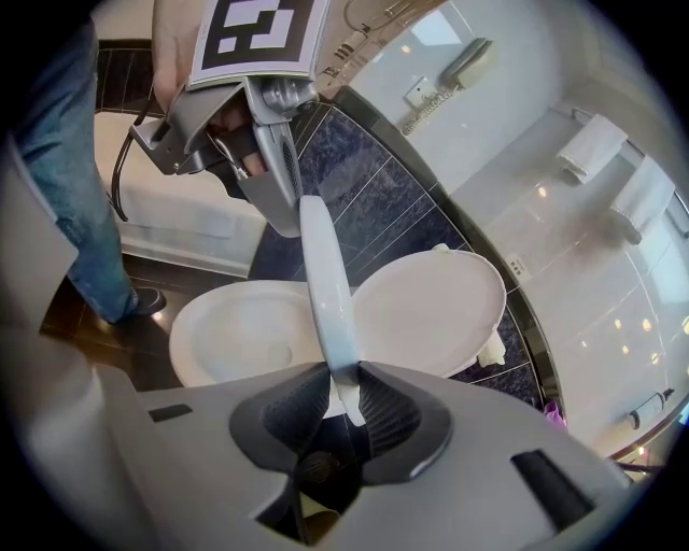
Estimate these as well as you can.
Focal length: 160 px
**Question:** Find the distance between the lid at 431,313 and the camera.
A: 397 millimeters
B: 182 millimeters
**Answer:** A

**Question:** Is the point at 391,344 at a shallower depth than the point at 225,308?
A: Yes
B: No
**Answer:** B

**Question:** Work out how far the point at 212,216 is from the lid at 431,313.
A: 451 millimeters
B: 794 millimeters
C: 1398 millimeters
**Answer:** B

